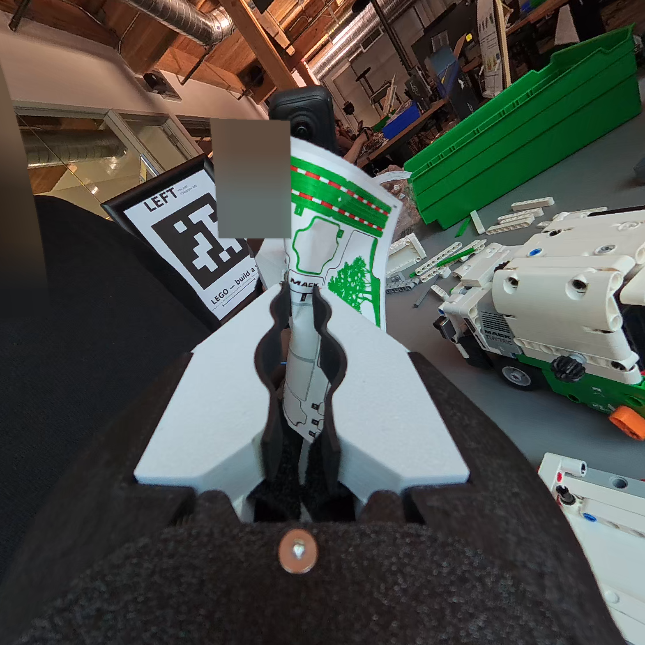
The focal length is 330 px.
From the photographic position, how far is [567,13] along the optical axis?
133.16 inches

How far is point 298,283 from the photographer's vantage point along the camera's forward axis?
0.469 ft

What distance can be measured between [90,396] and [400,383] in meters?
0.23

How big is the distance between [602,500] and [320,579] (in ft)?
0.59

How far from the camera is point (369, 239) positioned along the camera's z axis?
148 mm

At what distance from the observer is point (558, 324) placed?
0.17 metres

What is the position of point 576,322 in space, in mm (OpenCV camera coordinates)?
(114, 0, 156)

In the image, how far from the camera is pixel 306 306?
143 millimetres

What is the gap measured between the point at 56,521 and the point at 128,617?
0.95 inches

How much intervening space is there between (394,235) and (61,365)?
551 mm

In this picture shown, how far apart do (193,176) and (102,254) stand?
0.44m

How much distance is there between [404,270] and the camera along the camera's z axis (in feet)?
1.74

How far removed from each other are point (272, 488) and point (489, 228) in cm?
41.2

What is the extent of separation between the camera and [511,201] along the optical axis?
488 mm

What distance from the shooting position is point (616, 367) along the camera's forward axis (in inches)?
6.22

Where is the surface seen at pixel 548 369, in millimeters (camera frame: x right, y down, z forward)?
(129, 27, 198)

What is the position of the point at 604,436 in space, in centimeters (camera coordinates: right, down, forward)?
(15.2, 6.1, 18.9)

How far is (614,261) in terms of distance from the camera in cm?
14.3
